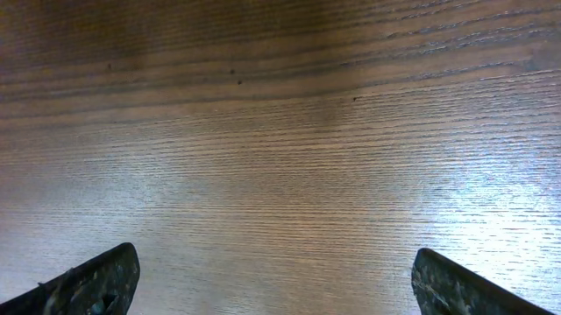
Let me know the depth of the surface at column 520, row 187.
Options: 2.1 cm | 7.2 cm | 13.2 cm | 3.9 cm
13.2 cm

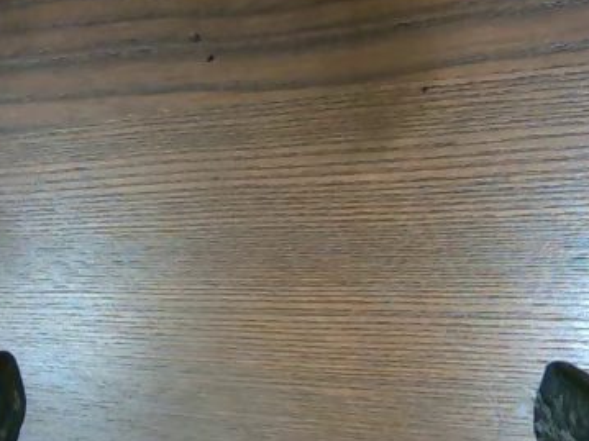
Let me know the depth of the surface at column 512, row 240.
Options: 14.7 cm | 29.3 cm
14.7 cm

